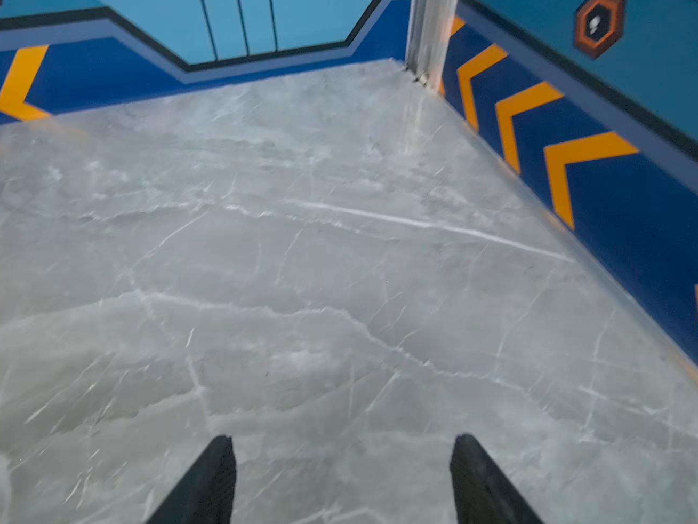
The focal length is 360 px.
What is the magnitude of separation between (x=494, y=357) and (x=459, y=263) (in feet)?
0.227

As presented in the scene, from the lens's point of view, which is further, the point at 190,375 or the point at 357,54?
the point at 357,54

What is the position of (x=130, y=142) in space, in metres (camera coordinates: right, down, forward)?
(-0.214, -0.110, 0.349)

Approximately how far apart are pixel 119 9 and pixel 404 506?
471 millimetres

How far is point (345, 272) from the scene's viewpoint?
0.865ft

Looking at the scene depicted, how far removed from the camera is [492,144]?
43.0cm

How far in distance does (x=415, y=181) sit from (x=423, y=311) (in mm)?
126

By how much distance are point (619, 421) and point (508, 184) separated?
188 mm

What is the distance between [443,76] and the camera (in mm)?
485

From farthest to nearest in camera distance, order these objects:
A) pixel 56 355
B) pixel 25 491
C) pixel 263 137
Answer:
pixel 263 137 → pixel 56 355 → pixel 25 491

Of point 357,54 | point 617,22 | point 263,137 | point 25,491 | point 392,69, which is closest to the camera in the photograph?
point 25,491

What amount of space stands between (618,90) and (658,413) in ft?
0.723

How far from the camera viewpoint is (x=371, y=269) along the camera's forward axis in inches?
10.46

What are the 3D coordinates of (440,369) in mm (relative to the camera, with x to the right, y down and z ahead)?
(56, 61, 223)

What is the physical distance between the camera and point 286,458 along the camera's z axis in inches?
7.63

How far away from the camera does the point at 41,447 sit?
0.195 m

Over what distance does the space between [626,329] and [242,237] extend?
0.277m

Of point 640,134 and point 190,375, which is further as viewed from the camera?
point 640,134

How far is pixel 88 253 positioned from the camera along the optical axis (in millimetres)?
270

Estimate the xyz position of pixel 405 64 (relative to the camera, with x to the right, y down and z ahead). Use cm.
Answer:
(8.0, -26.2, 49.9)

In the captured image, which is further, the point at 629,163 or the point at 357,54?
the point at 357,54

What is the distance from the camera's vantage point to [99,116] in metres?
0.374

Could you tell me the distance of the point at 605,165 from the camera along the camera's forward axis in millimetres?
305
